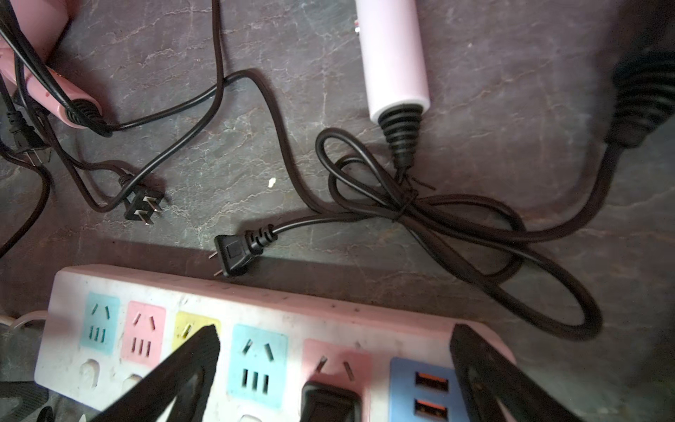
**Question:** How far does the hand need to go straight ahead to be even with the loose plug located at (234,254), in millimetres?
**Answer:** 63

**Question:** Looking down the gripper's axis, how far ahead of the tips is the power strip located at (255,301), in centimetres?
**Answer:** 3.3

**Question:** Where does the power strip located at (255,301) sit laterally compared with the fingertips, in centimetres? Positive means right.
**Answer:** -4.4

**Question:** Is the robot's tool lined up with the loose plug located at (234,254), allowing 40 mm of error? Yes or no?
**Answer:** No.

